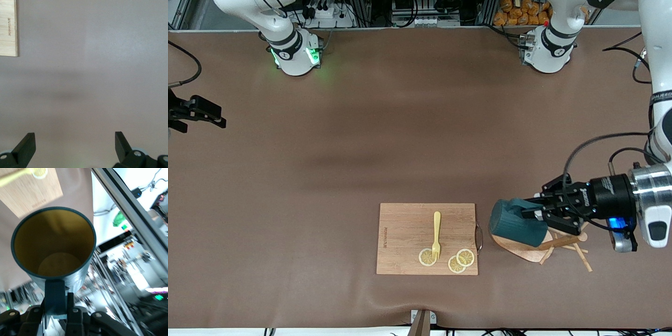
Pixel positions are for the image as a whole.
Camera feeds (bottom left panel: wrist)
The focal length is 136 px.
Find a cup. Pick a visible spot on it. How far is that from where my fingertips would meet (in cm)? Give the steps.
Where the fingertips would meet: pixel (59, 304), depth: about 16.4 cm
Cup: pixel (54, 248), depth: about 20.7 cm
Forward = object depth - fingertip depth = 20.7 - 16.4 = 4.3 cm
Right of the fingertips: about -1.0 cm
Down from the fingertips: about -7.0 cm
Total distance = sqrt(forward^2 + right^2 + down^2) = sqrt(4.3^2 + (-1.0)^2 + (-7.0)^2) = 8.3 cm
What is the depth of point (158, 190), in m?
1.069
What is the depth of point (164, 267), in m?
0.329
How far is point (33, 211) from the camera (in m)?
0.658
